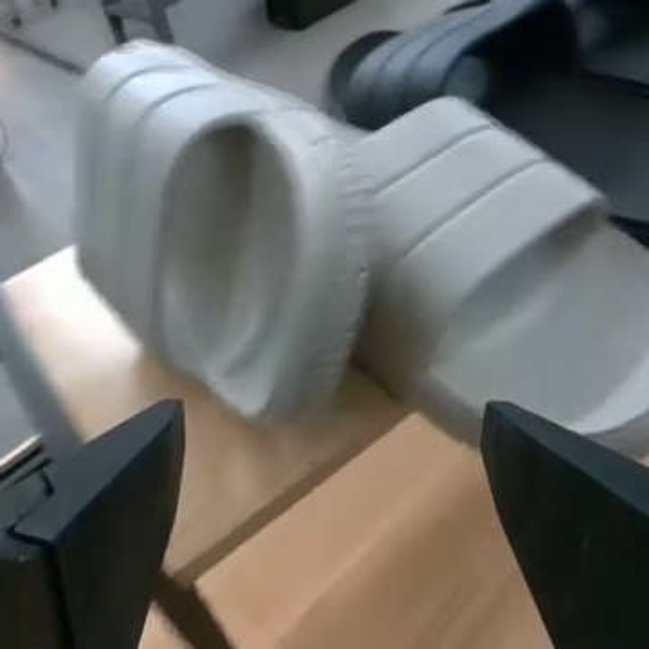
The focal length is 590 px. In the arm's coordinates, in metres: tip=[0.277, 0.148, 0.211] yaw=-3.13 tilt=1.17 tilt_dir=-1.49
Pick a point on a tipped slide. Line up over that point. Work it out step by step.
Tipped slide: pixel (235, 253)
Where the gripper would land: (372, 568)
Gap right in the image ≈ -0.031 m
Gap up in the image ≈ 0.084 m
Image right, in the arm's axes = (cos(yaw), sin(yaw)) = (cos(-3.13), sin(-3.13)) = (-1.000, -0.012)
Image up, in the arm's axes = (-sin(yaw), cos(yaw)) = (0.012, -1.000)
Move = gap right × image right + gap up × image up = -0.031 × (-1.000, -0.012) + 0.084 × (0.012, -1.000) = (0.032, -0.084) m
Goal = tip + move = (0.277, 0.148) + (0.032, -0.084) = (0.309, 0.064) m
Distance to move = √(0.032² + (-0.084)²) = 0.090 m
Lined up before moving (within 0.02 m)? 0.090 ≥ 0.02, so no
